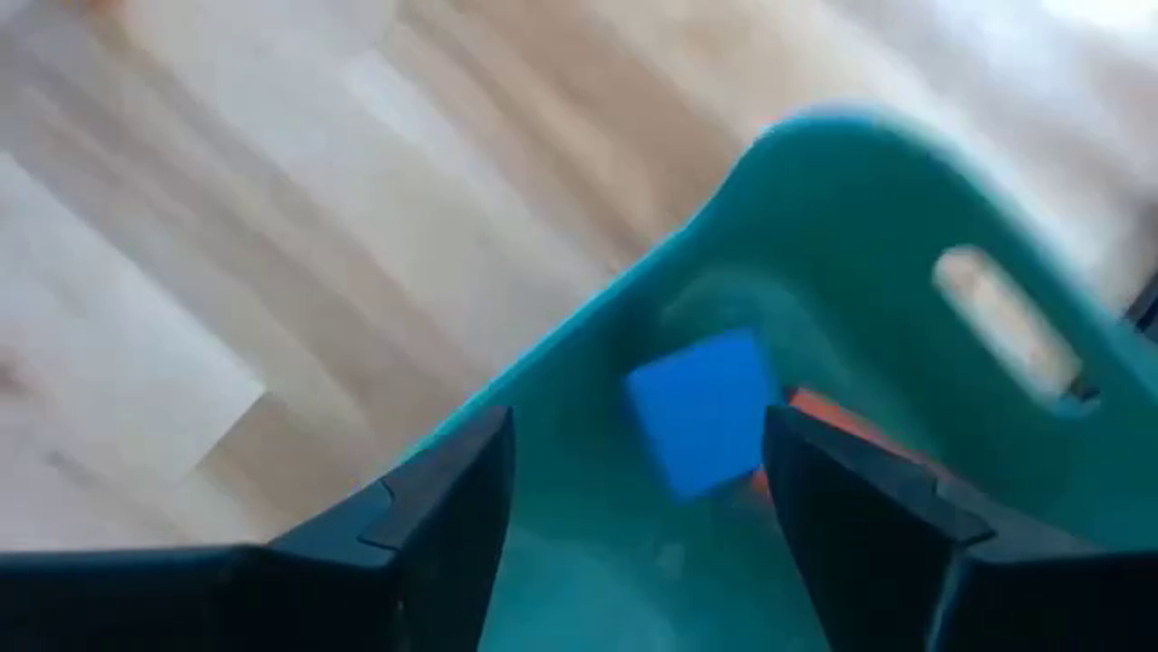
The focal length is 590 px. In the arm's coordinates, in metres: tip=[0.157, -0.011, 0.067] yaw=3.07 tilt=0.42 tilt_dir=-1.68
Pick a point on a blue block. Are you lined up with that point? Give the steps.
Blue block: at (706, 390)
Spot straight below the gripper: (631, 411)
Error right in the picture ≈ 0.019 m
Error up in the picture ≈ 0.004 m
Picture right, in the arm's axes = (cos(yaw), sin(yaw)) = (cos(3.07), sin(3.07)) = (-0.997, 0.072)
Picture up, in the arm's axes = (-sin(yaw), cos(yaw)) = (-0.072, -0.997)
Move = error right × picture right + error up × picture up = 0.019 × (-0.997, 0.072) + 0.004 × (-0.072, -0.997) = (-0.019, -0.003) m
Goal = tip + move = (0.157, -0.011) + (-0.019, -0.003) = (0.138, -0.014) m
Distance to move = √((-0.019)² + (-0.003)²) = 0.019 m
Lined up (within 0.02 m)? 0.019 < 0.02, so yes
